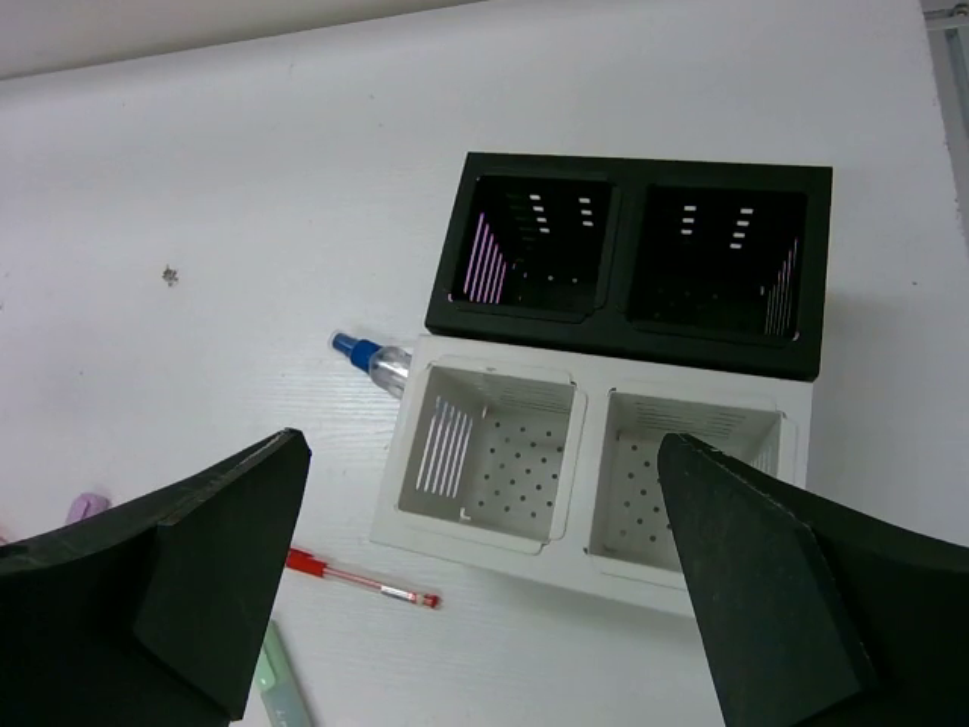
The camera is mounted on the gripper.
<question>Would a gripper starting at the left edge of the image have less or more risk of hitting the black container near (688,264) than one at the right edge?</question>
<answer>less</answer>
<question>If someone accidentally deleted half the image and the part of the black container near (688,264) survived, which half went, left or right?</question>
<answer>left</answer>
